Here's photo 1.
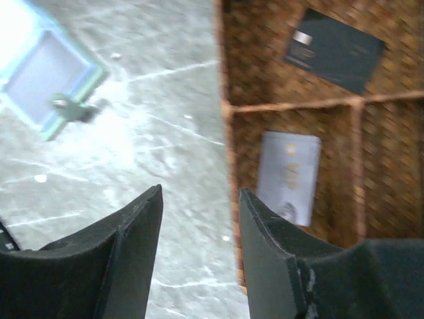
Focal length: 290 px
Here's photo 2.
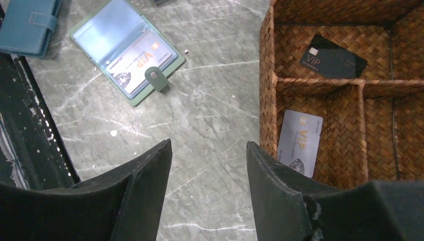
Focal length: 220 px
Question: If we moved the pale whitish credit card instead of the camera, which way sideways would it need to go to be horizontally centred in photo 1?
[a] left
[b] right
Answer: a

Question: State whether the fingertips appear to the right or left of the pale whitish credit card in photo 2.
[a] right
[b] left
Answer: a

